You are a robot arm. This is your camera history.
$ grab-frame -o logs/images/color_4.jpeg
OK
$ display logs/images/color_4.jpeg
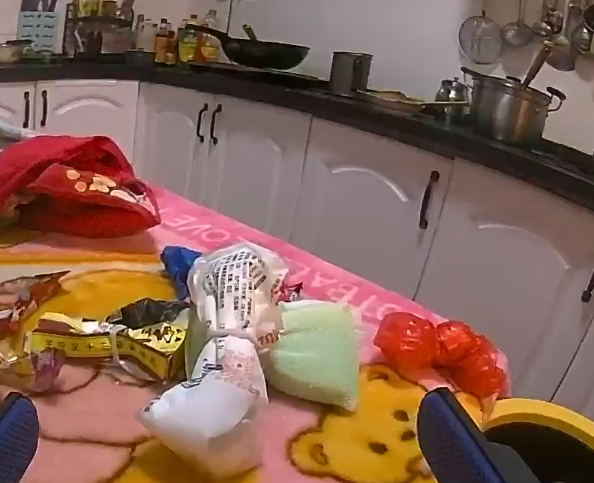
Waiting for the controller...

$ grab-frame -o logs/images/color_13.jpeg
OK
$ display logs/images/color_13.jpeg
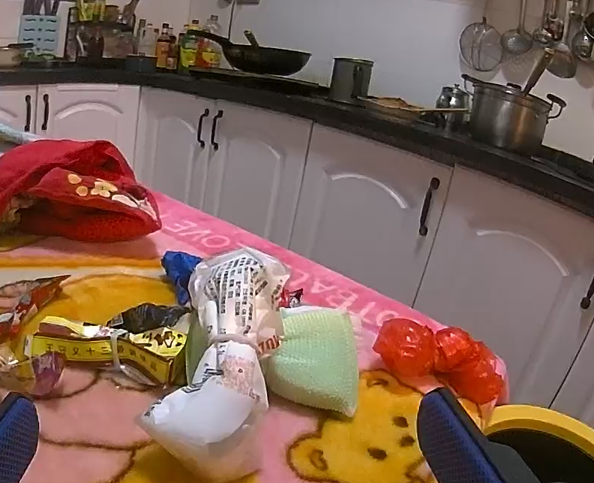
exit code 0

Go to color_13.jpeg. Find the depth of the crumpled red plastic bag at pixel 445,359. 38.9 centimeters
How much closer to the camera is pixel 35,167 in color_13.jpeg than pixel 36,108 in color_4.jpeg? 87.4 centimeters
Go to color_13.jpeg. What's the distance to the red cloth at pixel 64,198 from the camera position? 46.9 centimeters
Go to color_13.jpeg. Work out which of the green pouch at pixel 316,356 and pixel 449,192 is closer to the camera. the green pouch at pixel 316,356
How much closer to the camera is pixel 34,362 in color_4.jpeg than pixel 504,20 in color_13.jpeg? 98.0 centimeters
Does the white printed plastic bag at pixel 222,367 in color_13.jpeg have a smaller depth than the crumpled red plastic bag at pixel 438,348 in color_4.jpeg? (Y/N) Y
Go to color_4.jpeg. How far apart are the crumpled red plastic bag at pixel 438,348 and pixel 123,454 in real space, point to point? 27.5 centimeters
